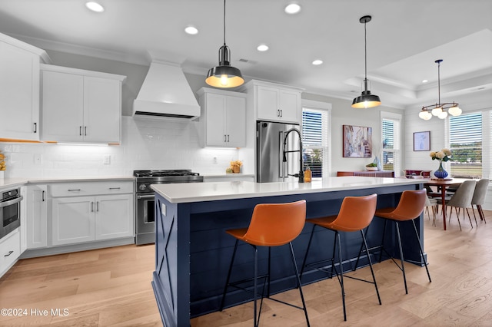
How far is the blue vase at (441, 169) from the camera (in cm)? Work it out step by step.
Endpoints: (442, 162), (434, 176)
Physical size ≈ 30.5 cm
Size in the image = √((442 - 434)² + (176 - 162)²) = 16 px
Focal length ≈ 270 px
Depth = focal length × physical size / size in the image = 270 × 30.5 / 16 = 514.7 cm
